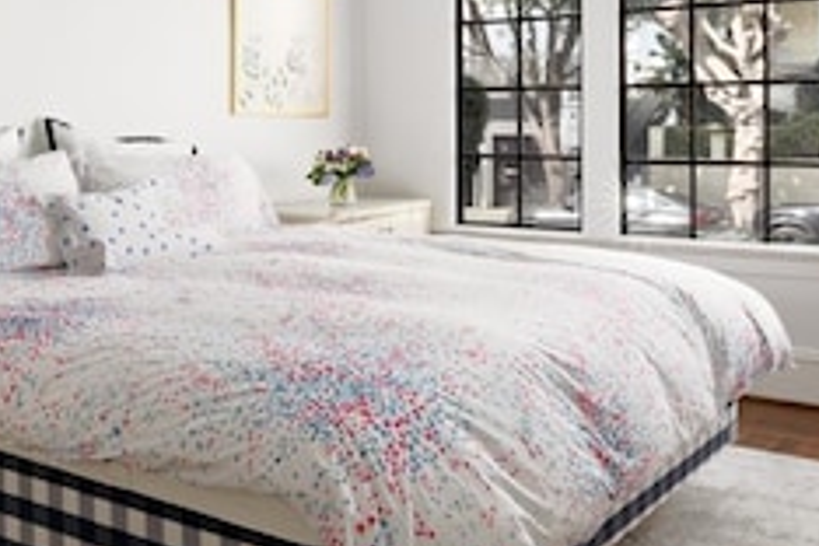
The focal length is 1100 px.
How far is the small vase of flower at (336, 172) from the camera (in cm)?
517.6
